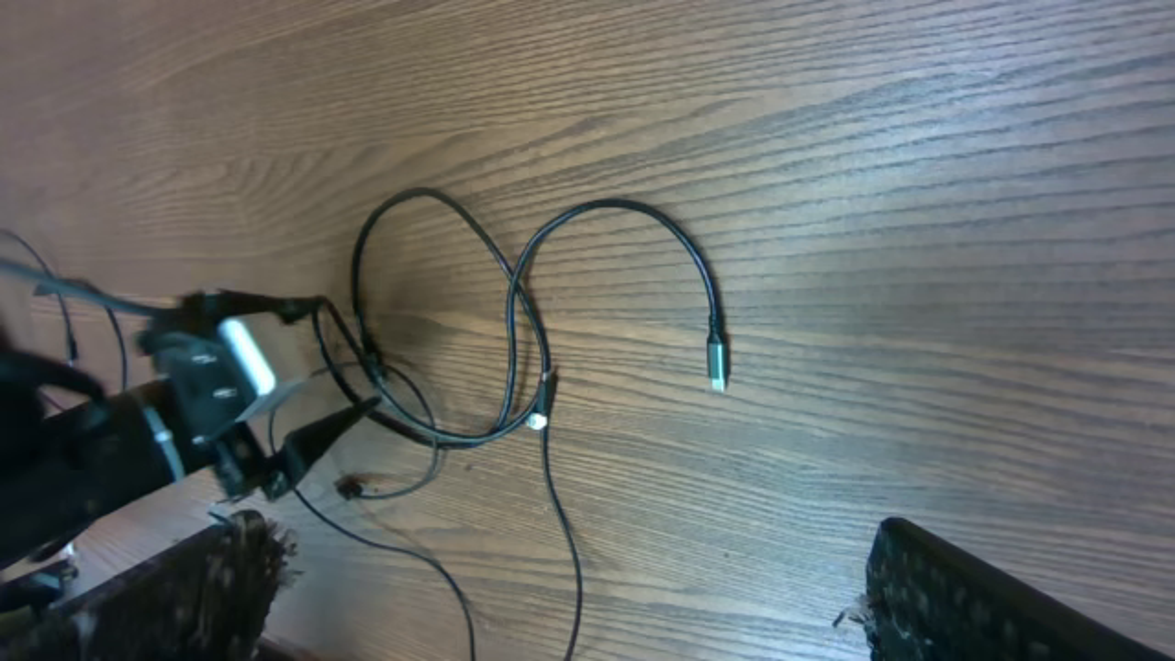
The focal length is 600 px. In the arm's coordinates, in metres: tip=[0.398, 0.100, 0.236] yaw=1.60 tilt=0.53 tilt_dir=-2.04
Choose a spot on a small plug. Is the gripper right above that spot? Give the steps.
Small plug: pixel (716, 346)
Spot straight below the gripper: (802, 319)
Gap right in the image ≈ -0.044 m
Gap up in the image ≈ -0.018 m
Image right, in the arm's axes = (cos(yaw), sin(yaw)) = (cos(1.60), sin(1.60)) = (-0.029, 1.000)
Image up, in the arm's axes = (-sin(yaw), cos(yaw)) = (-1.000, -0.029)
Move = gap right × image right + gap up × image up = -0.044 × (-0.029, 1.000) + (-0.018) × (-1.000, -0.029) = (0.019, -0.043) m
Target = tip + move = (0.398, 0.100) + (0.019, -0.043) = (0.417, 0.057) m
Length of the move = √(0.019² + (-0.043)²) = 0.047 m
Lined up (within 0.02 m)? 0.047 ≥ 0.02, so no
